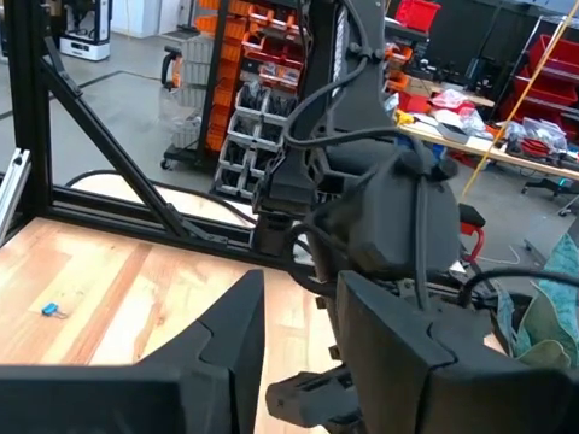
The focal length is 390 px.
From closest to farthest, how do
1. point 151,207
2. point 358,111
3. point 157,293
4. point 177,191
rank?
point 358,111 → point 157,293 → point 151,207 → point 177,191

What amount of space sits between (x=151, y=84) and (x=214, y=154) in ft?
7.75

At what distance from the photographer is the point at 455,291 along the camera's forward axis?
65.6cm

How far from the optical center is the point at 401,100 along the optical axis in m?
2.29

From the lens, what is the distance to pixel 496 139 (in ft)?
7.11

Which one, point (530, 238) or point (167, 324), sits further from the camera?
point (530, 238)

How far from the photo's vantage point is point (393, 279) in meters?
0.24

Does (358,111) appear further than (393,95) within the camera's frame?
No

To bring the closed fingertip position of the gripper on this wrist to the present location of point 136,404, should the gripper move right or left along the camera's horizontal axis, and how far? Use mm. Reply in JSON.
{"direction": "left", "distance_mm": 16}

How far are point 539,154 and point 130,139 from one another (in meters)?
2.70

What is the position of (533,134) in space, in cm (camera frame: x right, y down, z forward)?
(139.4, -47.3, 231.3)

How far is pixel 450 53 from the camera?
4.26m

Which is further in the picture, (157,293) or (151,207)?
(151,207)

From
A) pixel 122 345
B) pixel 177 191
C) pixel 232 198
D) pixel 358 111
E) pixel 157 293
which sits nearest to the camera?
pixel 358 111

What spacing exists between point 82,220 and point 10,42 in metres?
0.25

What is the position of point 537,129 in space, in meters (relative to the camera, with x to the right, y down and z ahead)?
(1.431, -0.506, 2.341)

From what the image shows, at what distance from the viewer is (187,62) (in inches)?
97.56

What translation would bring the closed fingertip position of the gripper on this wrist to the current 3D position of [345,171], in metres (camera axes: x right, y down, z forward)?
(0.038, -0.052, 0.181)

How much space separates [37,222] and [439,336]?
0.62 metres

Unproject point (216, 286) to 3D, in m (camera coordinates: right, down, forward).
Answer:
(-0.102, 0.097, 0.535)

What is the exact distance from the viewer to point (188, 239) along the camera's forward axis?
0.58 m

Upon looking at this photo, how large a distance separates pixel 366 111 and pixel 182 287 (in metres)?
0.33

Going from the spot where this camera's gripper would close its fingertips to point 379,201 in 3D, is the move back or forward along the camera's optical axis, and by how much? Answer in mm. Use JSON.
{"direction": "forward", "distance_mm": 112}

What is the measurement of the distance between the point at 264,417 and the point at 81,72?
4640mm

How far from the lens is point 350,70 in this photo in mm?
337

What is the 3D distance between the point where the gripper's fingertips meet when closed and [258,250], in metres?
0.49

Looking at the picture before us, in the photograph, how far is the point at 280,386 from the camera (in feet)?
0.85
